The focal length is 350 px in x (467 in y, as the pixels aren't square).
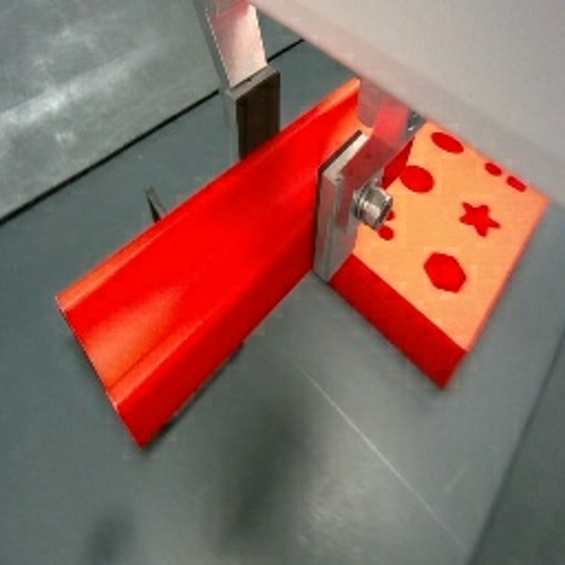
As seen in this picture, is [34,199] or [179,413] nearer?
[179,413]

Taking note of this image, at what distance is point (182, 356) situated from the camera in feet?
0.355

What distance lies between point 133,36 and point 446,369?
1.624ft

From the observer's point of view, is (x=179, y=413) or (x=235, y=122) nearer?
(x=235, y=122)

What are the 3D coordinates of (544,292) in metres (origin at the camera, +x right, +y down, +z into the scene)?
(0.272, 0.008, 0.346)

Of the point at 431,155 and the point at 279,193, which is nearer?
the point at 279,193

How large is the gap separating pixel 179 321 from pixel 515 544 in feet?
0.814

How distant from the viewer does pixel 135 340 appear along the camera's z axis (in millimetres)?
104

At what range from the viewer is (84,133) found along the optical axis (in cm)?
43.5

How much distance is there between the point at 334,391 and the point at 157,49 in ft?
1.411

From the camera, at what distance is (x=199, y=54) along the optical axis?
51.6cm

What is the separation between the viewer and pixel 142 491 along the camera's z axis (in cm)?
25.8

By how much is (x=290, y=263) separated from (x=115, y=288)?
0.065m

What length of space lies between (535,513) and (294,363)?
187mm

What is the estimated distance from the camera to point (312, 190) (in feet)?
0.473

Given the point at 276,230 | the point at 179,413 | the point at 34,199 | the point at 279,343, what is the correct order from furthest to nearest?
1. the point at 34,199
2. the point at 279,343
3. the point at 179,413
4. the point at 276,230

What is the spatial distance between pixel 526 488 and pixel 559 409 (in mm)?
65

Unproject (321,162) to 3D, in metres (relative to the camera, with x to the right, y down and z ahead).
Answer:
(0.020, -0.040, 0.152)

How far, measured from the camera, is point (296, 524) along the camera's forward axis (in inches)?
9.72

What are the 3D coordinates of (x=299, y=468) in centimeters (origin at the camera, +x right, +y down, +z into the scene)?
(1.8, 10.8, 26.6)

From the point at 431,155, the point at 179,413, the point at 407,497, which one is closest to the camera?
the point at 407,497

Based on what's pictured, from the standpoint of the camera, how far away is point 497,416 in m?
0.285

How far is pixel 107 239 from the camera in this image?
0.384 metres
